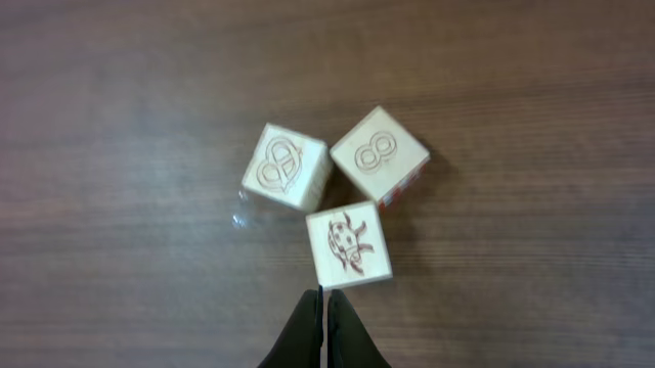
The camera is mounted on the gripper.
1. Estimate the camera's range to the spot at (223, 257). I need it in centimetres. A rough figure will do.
17 cm or so.
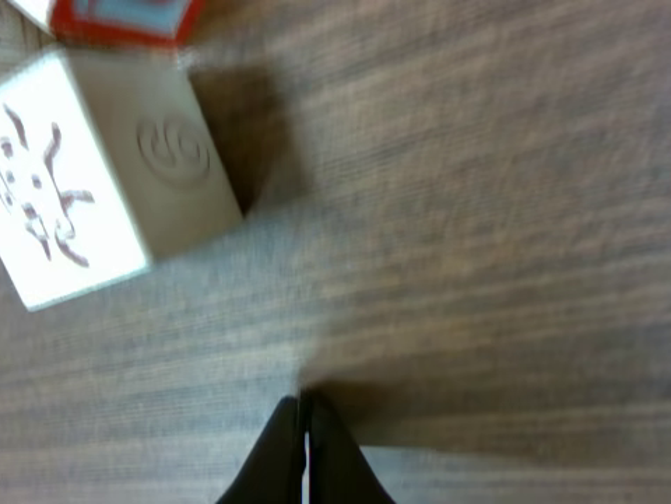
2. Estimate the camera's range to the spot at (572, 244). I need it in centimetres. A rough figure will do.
7 cm or so.
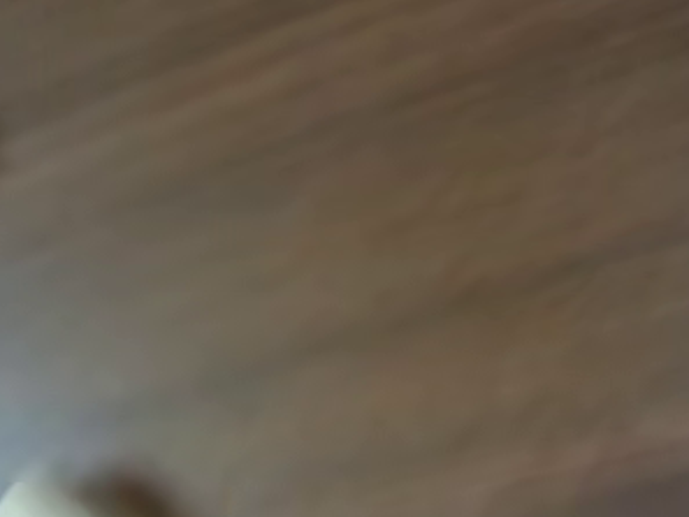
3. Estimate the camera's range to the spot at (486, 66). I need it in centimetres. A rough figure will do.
22 cm or so.
